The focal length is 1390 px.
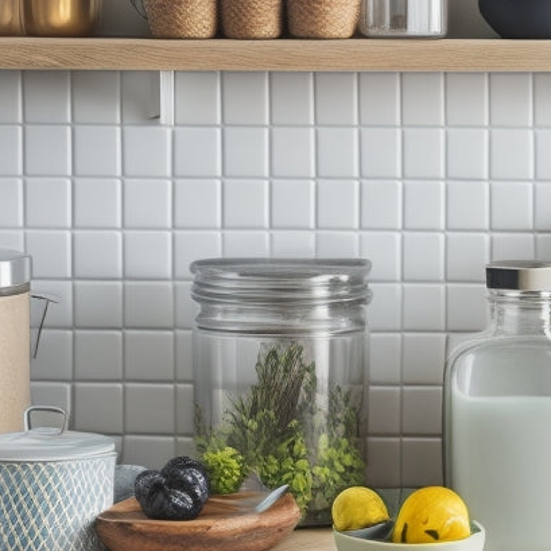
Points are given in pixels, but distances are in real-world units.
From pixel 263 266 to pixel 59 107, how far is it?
41 cm

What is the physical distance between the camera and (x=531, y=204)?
82.9 inches

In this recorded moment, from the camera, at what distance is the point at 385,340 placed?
6.95ft

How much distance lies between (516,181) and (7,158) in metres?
0.77

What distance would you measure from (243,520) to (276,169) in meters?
0.60

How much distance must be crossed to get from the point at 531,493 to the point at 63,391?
750 millimetres

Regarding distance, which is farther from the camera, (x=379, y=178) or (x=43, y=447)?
(x=379, y=178)

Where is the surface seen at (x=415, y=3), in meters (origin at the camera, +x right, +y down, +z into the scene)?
(0.20, -0.38, 1.94)

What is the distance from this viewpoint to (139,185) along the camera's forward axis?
2104mm

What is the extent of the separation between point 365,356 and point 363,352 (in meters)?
0.01

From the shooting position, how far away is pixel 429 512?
5.40 feet

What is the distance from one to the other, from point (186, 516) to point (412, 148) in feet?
2.26

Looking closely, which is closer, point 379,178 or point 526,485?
point 526,485

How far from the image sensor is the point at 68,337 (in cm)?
212

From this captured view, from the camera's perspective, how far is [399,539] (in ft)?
5.42

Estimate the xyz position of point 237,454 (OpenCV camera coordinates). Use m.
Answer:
(-0.05, 0.23, 1.84)

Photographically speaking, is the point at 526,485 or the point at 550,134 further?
the point at 550,134

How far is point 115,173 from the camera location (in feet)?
6.90

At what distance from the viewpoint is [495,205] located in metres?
2.11

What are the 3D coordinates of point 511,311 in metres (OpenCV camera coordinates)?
(0.30, 0.05, 1.79)

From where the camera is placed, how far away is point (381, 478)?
2.13m
